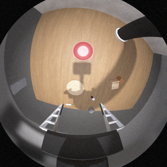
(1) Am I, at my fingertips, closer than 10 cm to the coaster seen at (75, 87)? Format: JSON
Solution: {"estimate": false}
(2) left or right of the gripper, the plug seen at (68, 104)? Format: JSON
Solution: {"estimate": "left"}
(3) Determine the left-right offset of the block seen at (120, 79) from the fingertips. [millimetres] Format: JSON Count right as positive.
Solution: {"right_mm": 212}
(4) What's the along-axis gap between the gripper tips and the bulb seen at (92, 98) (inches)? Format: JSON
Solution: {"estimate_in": 6.4}
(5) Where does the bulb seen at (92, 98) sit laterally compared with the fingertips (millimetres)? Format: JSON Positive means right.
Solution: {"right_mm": 67}
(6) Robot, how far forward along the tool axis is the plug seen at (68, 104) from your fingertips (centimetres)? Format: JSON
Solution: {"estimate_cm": 16.9}
